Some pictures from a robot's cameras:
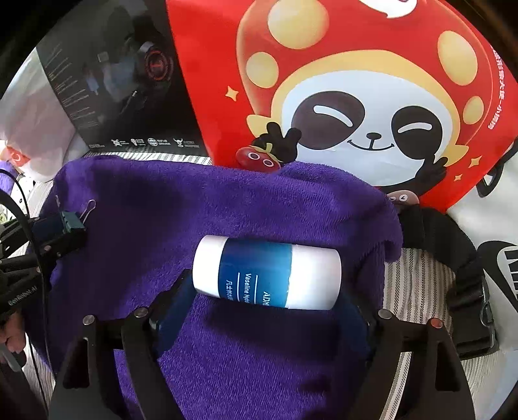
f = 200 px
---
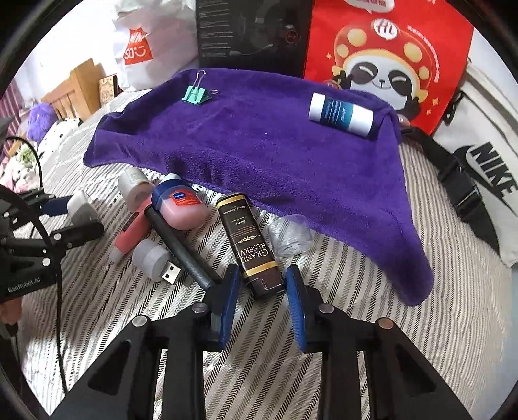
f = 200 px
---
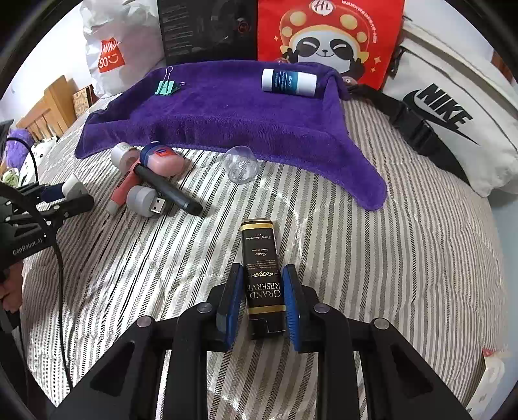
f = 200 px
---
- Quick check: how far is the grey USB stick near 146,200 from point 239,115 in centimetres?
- 14.6 centimetres.
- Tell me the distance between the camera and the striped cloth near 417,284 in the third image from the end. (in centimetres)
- 12.0 centimetres.
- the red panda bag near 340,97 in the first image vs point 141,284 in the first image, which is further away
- Point 141,284 in the first image.
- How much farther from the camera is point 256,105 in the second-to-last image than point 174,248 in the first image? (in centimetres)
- 10.2 centimetres.
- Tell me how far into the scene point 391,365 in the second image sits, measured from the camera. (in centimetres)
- 4.2 centimetres.
